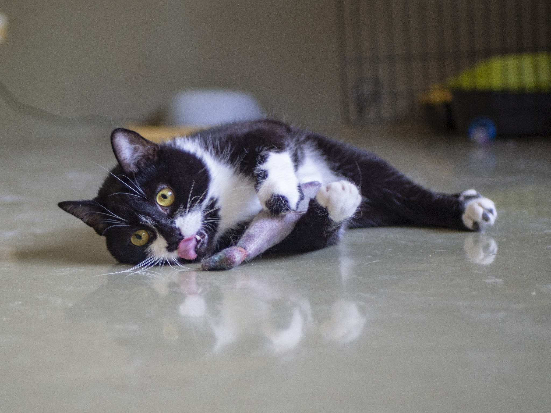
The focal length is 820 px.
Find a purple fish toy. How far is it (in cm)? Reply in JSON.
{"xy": [261, 234], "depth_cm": 82.3}
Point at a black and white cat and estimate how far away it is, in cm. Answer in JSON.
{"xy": [247, 182], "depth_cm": 89.3}
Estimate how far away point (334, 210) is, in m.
0.839
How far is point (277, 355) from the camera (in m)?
0.619
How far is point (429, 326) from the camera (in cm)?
64.7
